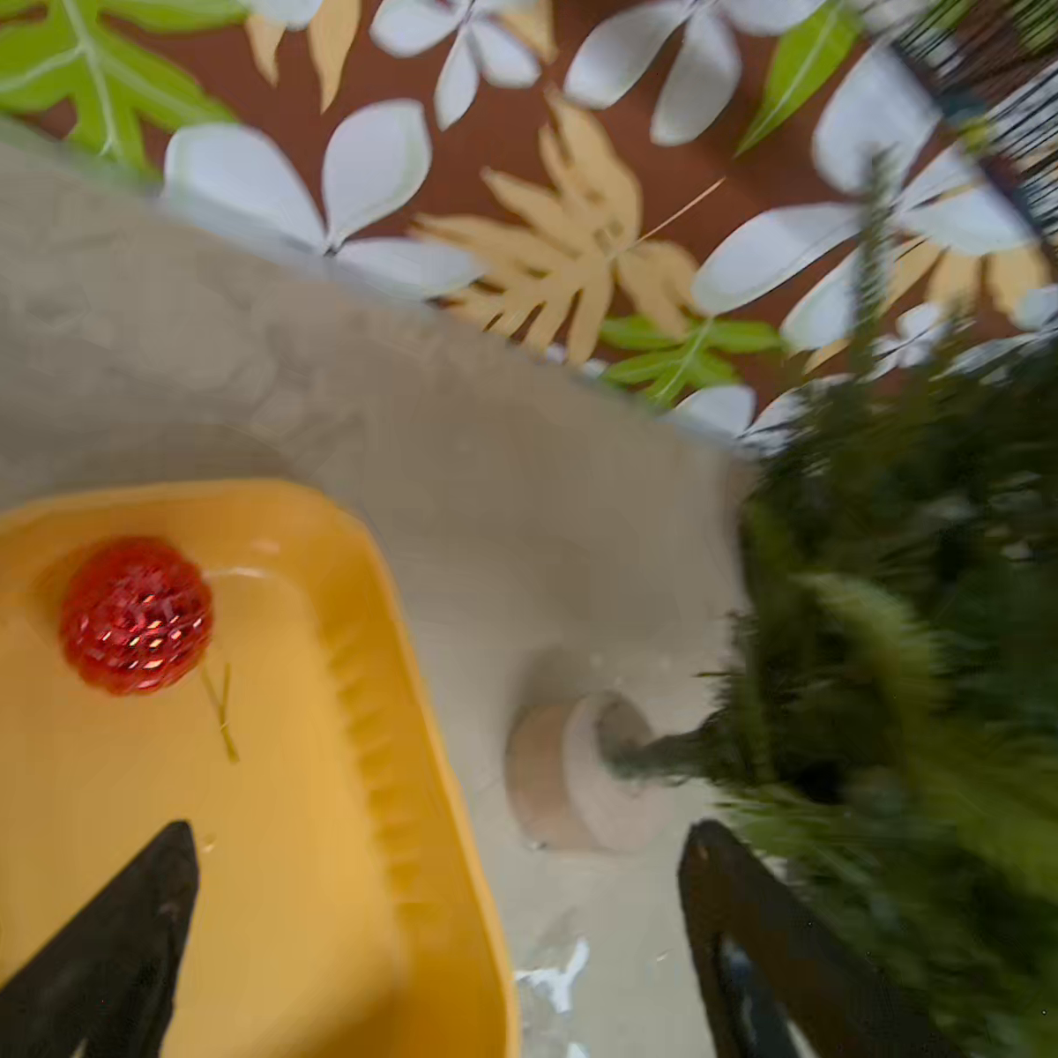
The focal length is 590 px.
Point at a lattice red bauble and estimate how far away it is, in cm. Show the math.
Pixel: (140, 600)
Edge pixels: (88, 560), (183, 675)
Size in pixels = √((183 - 88)² + (675 - 560)²) = 149 px
Real size ≈ 5.6 cm
Depth = focal length · real size / size in pixels = 590 · 5.6 / 149 = 22.2 cm
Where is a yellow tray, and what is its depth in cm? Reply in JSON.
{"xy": [346, 957], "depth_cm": 25.5}
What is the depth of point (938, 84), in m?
0.364
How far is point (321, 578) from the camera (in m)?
0.295
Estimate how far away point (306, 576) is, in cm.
29.8
